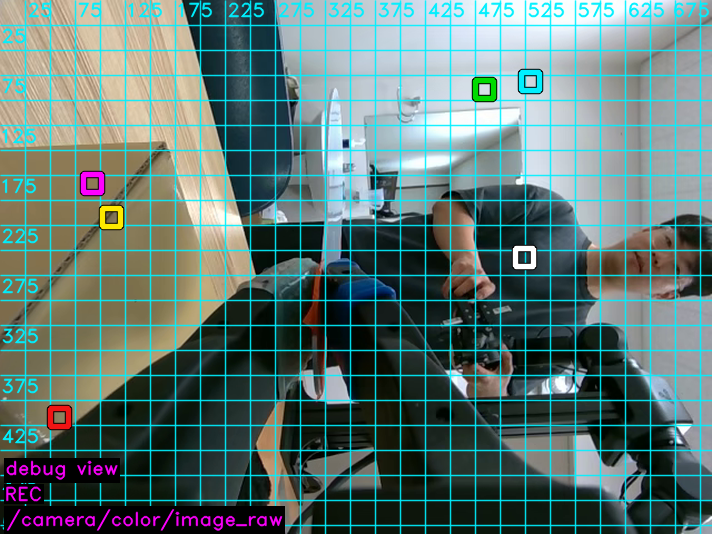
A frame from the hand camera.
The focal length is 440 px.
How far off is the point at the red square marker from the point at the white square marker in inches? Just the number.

41.2

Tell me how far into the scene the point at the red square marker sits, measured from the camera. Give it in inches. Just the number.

3.6

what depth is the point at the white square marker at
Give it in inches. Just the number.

40.7

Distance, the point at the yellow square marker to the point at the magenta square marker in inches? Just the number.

0.7

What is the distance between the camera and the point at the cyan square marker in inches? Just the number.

103.1

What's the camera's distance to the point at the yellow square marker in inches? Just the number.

4.5

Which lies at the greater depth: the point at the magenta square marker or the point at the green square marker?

point at the green square marker

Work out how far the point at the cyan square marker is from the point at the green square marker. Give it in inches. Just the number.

10.9

